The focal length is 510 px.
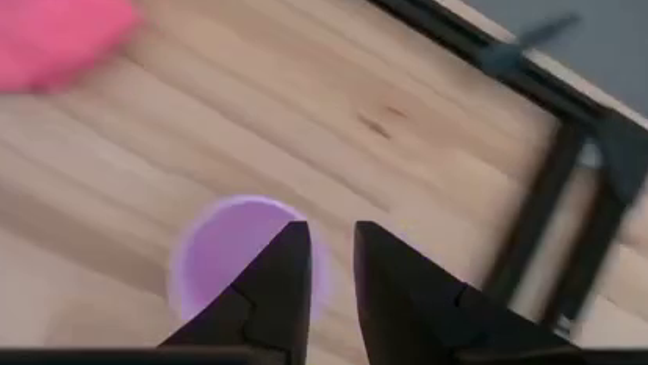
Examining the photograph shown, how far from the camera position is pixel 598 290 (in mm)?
431

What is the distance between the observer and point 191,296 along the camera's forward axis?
30.6cm

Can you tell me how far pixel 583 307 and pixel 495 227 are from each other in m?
0.091

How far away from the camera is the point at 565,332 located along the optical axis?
0.410m

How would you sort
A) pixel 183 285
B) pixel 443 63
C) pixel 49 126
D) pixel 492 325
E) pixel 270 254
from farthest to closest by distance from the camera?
pixel 443 63
pixel 49 126
pixel 183 285
pixel 270 254
pixel 492 325

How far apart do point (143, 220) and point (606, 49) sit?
55.58 inches

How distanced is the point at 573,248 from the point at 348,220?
18.8 cm

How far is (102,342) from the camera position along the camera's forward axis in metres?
0.352

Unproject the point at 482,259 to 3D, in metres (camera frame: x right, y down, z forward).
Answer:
(0.125, 0.060, 0.413)

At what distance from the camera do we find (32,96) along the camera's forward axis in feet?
1.131

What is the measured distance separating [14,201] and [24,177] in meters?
0.017

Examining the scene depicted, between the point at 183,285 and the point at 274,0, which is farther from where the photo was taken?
the point at 274,0

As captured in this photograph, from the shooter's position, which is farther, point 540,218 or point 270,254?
point 540,218

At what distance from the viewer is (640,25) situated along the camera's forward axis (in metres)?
1.413

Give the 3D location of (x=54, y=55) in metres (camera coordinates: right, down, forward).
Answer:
(-0.177, -0.083, 0.316)

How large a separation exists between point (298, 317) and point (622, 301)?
1.488 ft

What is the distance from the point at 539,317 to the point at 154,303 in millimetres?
296

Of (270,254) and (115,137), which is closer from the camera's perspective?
(270,254)

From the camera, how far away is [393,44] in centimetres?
40.3

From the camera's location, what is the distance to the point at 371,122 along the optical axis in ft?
1.304

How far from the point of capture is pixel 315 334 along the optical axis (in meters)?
0.384

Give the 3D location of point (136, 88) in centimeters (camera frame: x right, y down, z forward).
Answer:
(-13.8, -6.9, 36.1)

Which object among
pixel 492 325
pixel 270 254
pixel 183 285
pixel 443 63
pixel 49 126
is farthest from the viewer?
pixel 443 63
